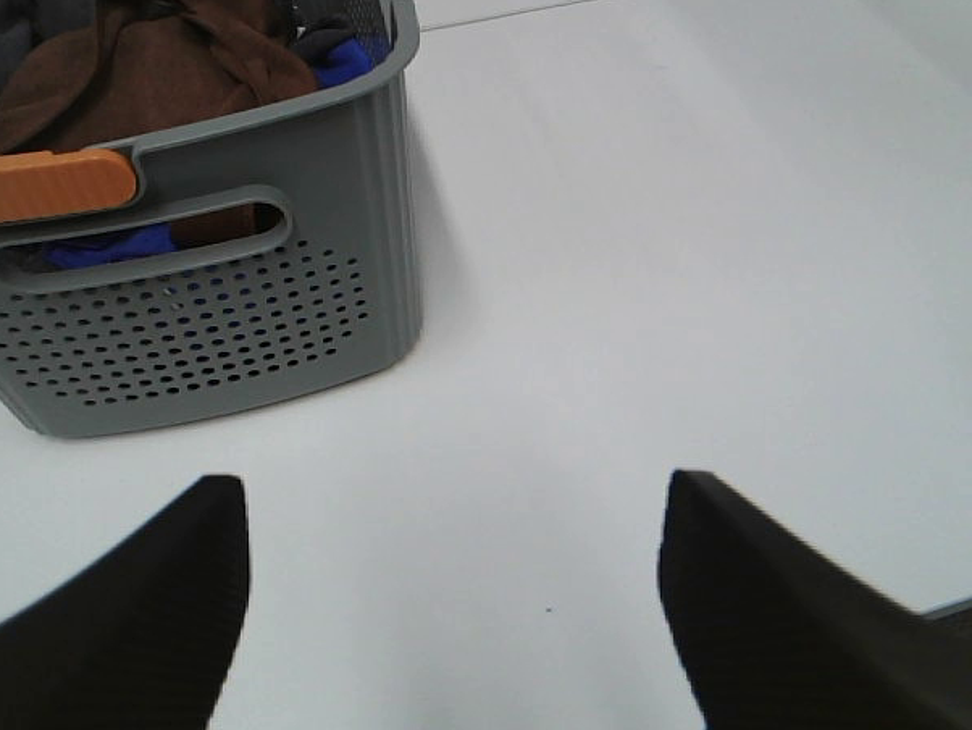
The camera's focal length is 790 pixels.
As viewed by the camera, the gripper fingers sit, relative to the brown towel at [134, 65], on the right.
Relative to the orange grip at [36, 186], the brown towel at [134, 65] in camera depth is farther.
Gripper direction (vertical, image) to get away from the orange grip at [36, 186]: down.
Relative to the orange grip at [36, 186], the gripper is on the right.
